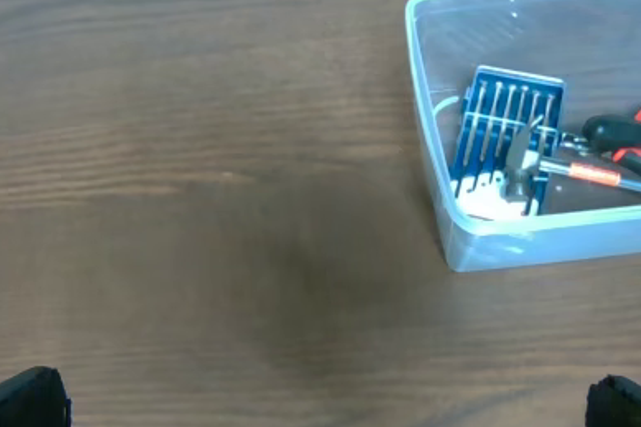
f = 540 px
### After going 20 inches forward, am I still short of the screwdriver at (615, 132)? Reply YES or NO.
NO

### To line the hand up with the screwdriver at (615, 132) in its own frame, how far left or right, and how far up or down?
right: 7.9 inches, then down: 1.6 inches

